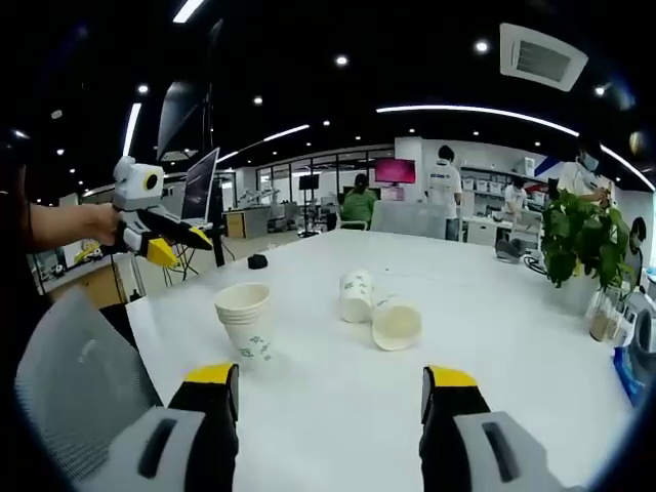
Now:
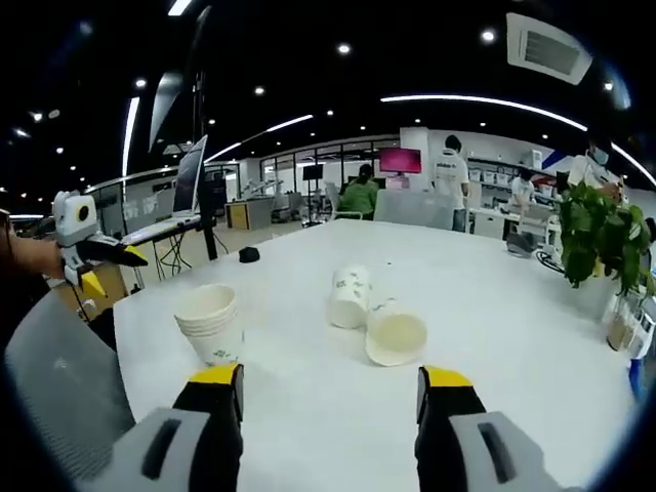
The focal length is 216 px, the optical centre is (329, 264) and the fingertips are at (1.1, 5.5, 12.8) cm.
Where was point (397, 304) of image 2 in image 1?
[397, 299]
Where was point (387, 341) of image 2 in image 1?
[390, 330]
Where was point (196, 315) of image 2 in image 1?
[236, 306]
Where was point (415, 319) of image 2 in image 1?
[412, 310]
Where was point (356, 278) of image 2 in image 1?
[361, 280]
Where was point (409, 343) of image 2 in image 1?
[408, 331]
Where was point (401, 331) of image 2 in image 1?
[401, 321]
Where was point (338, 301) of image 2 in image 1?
[347, 299]
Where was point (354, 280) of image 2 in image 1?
[359, 282]
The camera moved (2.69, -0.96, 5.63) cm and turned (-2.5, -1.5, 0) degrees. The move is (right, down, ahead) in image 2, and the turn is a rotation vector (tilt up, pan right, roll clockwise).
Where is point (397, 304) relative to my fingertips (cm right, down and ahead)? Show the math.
Same point in image 1: (397, 299)
Lens distortion: small
Corrected for the turn = (397, 299) rotated by (2.5, 1.5, 0) degrees = (403, 290)
Shift in y = 290 - 304 = -14 px
Pixels from centre = 290 - 264 = 26 px
Depth = (focal length * move down - pixels from centre * move ahead) / shift = (216 * (-0.96) - 26 * 5.63) / (-14) = (-207.36 - 146.38) / (-14) = -353.74 / (-14) = 25.3 cm
Right of the camera: about 8.3 cm
Down from the camera: about 4.9 cm
From the fingertips = (right, down, depth) - fingertips = (8.3, 4.9, 25.3) - (1.1, 5.5, 12.8) = (7.2, -0.6, 12.5) cm
Is that point where the fingertips would close? no
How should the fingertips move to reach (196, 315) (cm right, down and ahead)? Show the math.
Same point in image 1: (236, 306)
Lens distortion: too large to triangulate
Depth: about 20.7 cm
Right of the camera: about -15.1 cm
Down from the camera: about 5.7 cm
From the fingertips = (right, down, depth) - fingertips = (-15.1, 5.7, 20.7) - (1.1, 5.5, 12.8) = (-16.2, 0.2, 7.9) cm
Is that point where the fingertips would close? no
